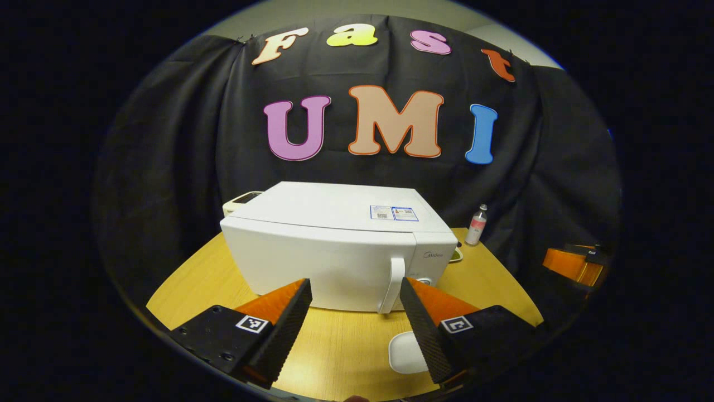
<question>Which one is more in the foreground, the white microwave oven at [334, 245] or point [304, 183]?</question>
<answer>the white microwave oven at [334, 245]</answer>
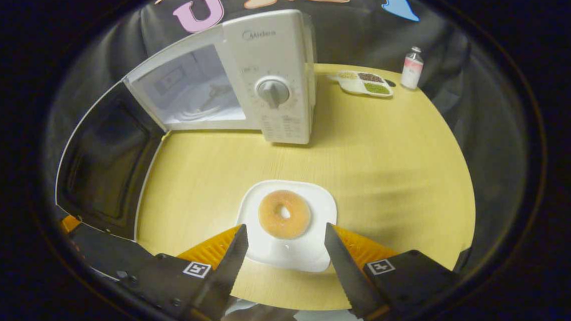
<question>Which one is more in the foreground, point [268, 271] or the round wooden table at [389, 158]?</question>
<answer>point [268, 271]</answer>
